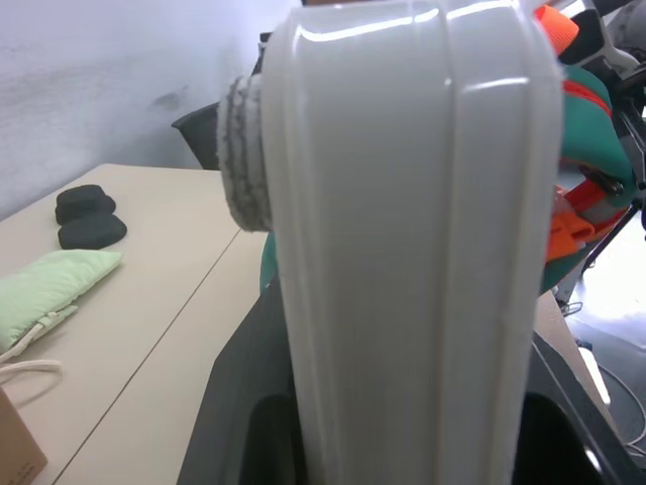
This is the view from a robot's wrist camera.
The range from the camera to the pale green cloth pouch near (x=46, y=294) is 41.7 cm.
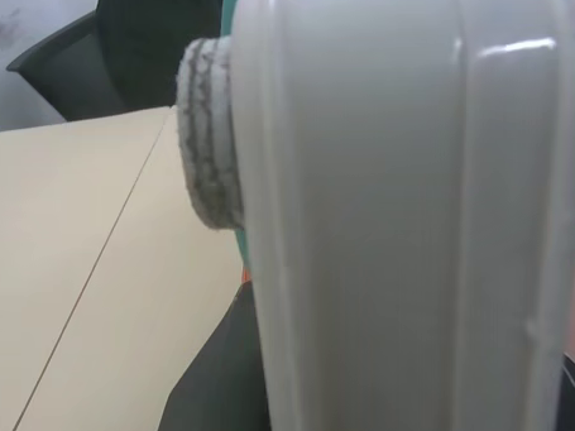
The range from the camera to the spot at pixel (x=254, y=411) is 6.3 cm.
